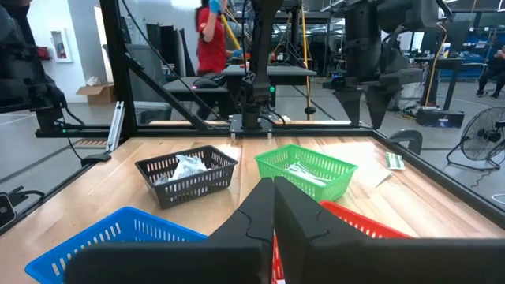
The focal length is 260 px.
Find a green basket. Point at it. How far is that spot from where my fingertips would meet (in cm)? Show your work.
Where the fingertips would meet: pixel (276, 186), depth ~ 10.9 cm
Green basket: pixel (328, 168), depth ~ 48.3 cm
Ahead = object depth - fingertip depth = 48.3 - 10.9 = 37.4 cm
Right of the fingertips ~ 13.4 cm
Down from the fingertips ~ 2.9 cm
Distance = sqrt(ahead**2 + right**2 + down**2) = sqrt(37.4**2 + 13.4**2 + 2.9**2) = 39.8 cm
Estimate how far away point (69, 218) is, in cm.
39.3
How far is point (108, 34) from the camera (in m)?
0.665
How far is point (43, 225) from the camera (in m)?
0.378
